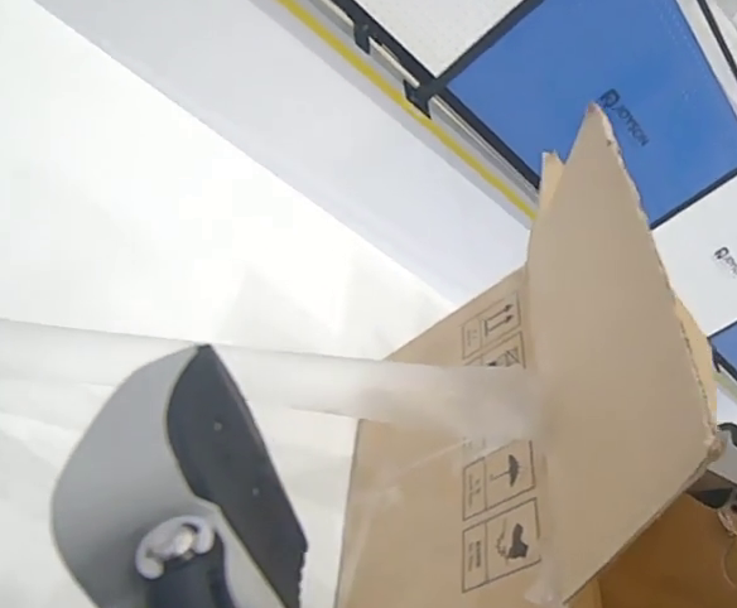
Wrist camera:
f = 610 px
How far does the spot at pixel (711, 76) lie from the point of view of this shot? 244.6 cm
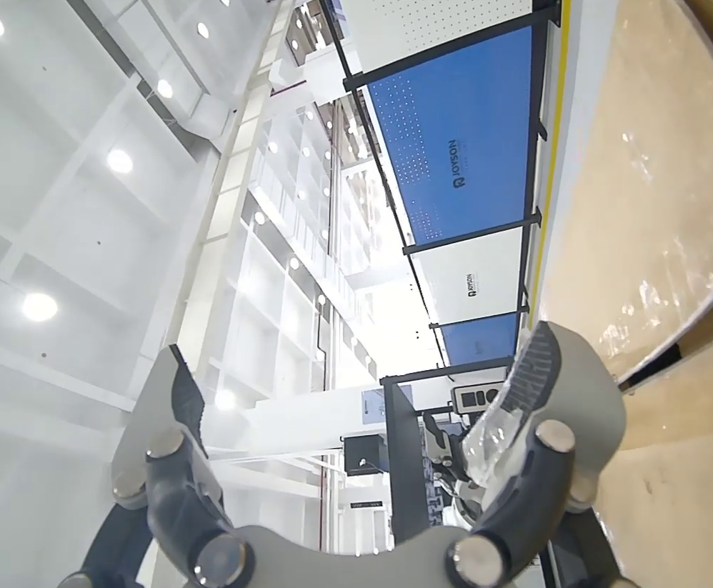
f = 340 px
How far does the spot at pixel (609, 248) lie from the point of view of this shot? 17.6 cm
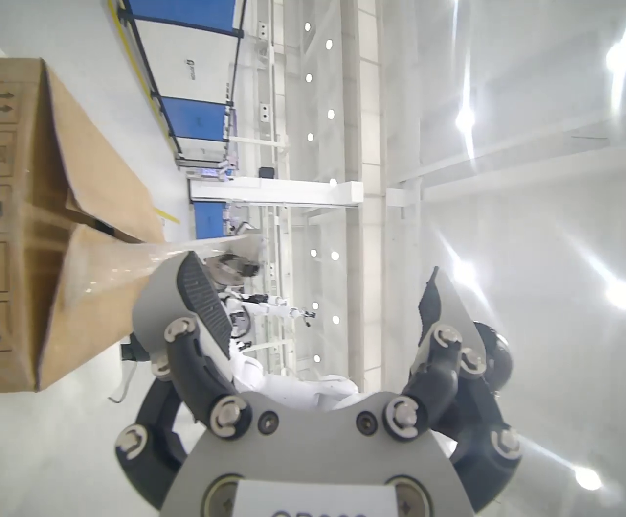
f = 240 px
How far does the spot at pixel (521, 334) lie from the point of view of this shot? 377.0 cm
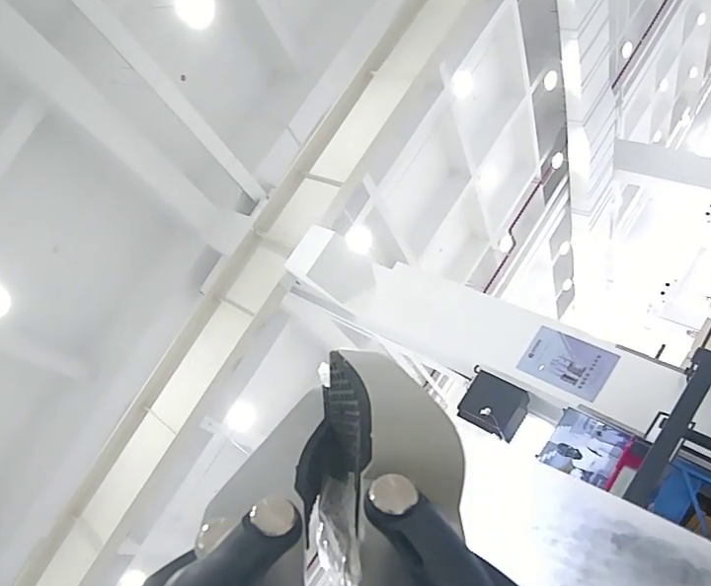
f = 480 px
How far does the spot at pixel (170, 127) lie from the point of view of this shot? 320.1 cm
